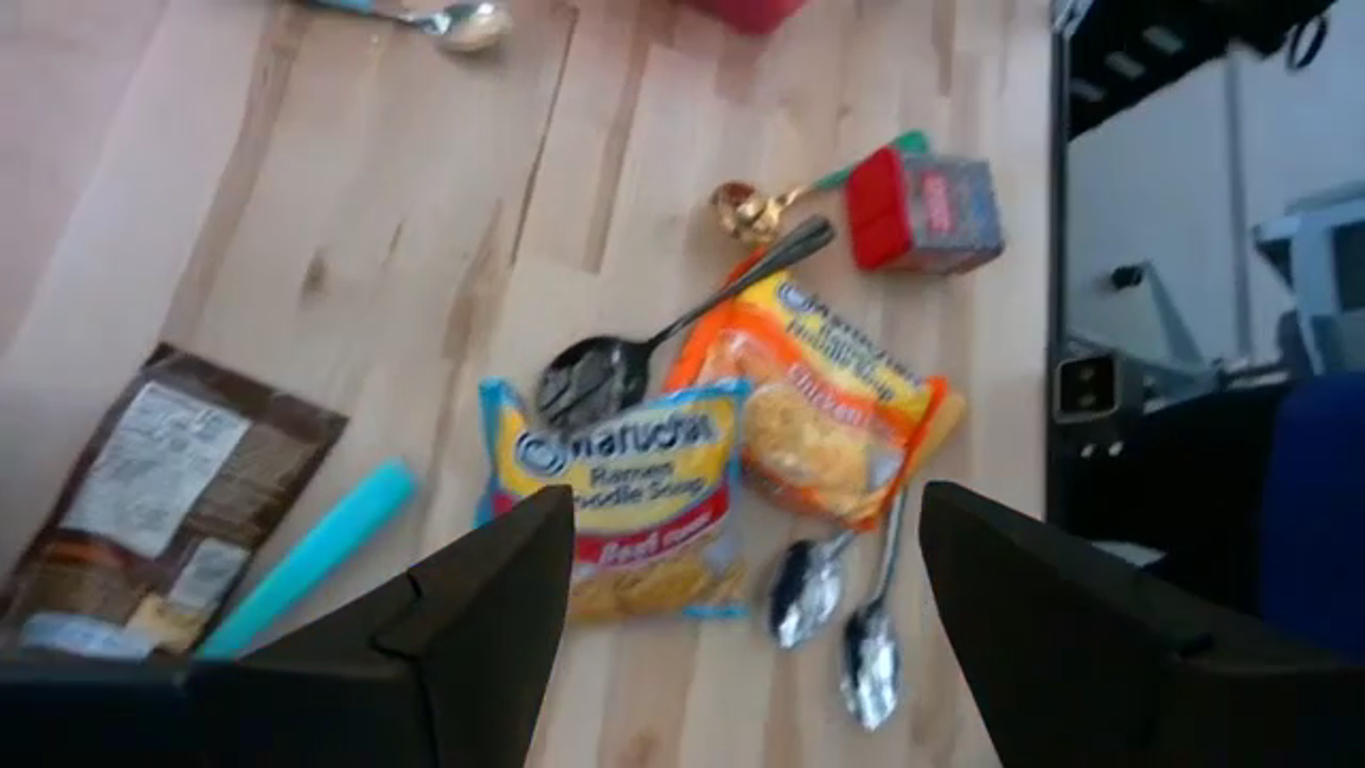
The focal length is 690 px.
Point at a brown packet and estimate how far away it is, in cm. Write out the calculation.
Location: (205, 449)
Opposite edges: (75, 466), (239, 578)
Size in pixels = √((239 - 75)² + (578 - 466)²) = 199 px
Real size ≈ 7.3 cm
Distance = focal length × real size / size in pixels = 690 × 7.3 / 199 = 25.3 cm
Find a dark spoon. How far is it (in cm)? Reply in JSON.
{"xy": [593, 380], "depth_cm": 32.8}
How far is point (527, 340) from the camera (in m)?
0.34
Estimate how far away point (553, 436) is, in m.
0.27
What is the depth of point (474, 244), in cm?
34.3
